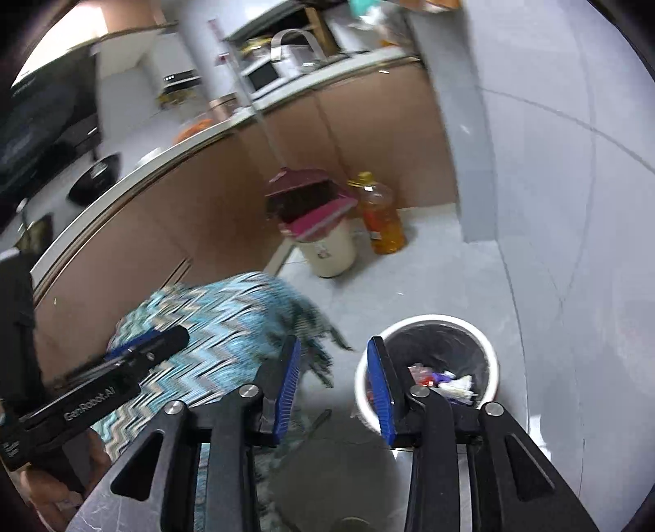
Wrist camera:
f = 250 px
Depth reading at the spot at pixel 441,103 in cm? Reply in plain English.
From where the picture was taken, the spot at pixel 441,103 is about 59.2 cm away.
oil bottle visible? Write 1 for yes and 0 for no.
1
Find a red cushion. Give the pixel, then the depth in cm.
This photo doesn't show any red cushion.
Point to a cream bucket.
329,249
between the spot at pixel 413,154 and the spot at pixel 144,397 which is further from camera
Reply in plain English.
Of the spot at pixel 413,154 and the spot at pixel 144,397, the camera is farther from the spot at pixel 413,154.
